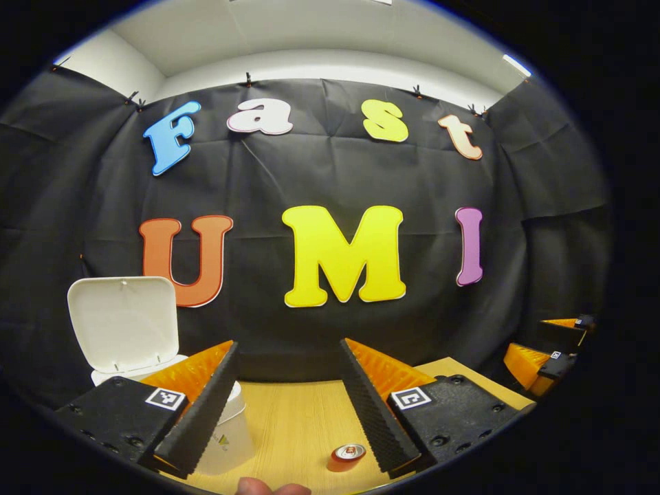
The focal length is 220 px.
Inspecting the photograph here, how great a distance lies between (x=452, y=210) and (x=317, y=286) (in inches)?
20.67

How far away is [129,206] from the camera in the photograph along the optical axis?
491 millimetres

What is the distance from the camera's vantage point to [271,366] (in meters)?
0.55

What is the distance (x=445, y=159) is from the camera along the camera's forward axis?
0.68 m

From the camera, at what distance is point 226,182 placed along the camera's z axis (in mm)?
577

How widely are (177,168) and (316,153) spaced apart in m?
0.46

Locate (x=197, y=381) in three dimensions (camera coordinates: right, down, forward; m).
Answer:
(-0.060, 0.074, 0.072)

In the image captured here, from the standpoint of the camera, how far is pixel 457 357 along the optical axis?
661 mm

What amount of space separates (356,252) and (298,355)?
1.220ft

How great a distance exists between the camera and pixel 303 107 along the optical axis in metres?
0.67

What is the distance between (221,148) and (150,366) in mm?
711

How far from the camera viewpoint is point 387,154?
67.8cm

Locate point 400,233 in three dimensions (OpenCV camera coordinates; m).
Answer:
(0.211, -0.048, 0.632)

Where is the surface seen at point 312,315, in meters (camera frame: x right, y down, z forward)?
(-0.043, 0.210, 0.567)

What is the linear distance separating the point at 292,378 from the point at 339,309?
305 mm

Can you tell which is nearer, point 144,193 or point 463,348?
point 144,193

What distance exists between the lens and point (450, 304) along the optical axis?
0.64m

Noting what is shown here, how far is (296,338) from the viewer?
55.8 centimetres

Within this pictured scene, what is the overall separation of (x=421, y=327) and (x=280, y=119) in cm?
92.3
